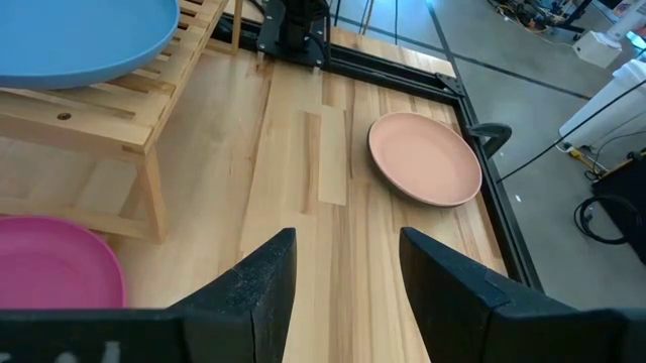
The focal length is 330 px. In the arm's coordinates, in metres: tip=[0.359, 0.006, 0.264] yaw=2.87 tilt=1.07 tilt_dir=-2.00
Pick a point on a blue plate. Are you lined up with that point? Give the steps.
Blue plate: at (77, 41)
Spot straight below the gripper: below the image
Offset right in the image ≈ -0.189 m
Offset up in the image ≈ 0.198 m
Image right, in the arm's axes = (cos(yaw), sin(yaw)) = (cos(2.87), sin(2.87)) = (-0.963, 0.268)
Image up, in the arm's axes = (-sin(yaw), cos(yaw)) = (-0.268, -0.963)
Move = offset right × image right + offset up × image up = -0.189 × (-0.963, 0.268) + 0.198 × (-0.268, -0.963) = (0.129, -0.241) m
Target = tip + move = (0.359, 0.006) + (0.129, -0.241) = (0.488, -0.235) m
Length of the move = √(0.129² + (-0.241)²) = 0.273 m
Lined up (within 0.02 m)? 0.273 ≥ 0.02, so no
